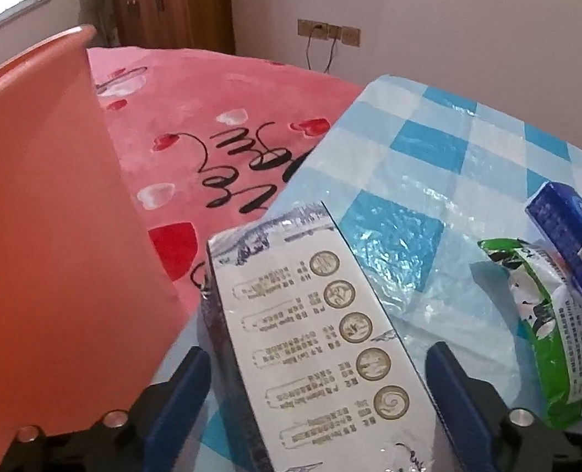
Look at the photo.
**Between point x=80, y=383 and point x=474, y=219, which is further from where the shot was taken?
[A] point x=474, y=219 [B] point x=80, y=383**
[A] point x=474, y=219

**Tell me how far into the scene point x=101, y=334 sits, measured from the camera.
[A] 57 millimetres [B] 113 millimetres [C] 29 millimetres [D] 14 millimetres**
[B] 113 millimetres

**Quick one: point x=158, y=293 or point x=190, y=406, which is farther out from the camera?
[A] point x=158, y=293 [B] point x=190, y=406**
[A] point x=158, y=293

**Is the camera closer to point x=468, y=47 than to point x=439, y=302?
[A] No [B] Yes**
[A] No

**How much distance lies between point x=80, y=383 and point x=468, y=47, point to point?
[A] 1454 millimetres [B] 804 millimetres**
[A] 1454 millimetres

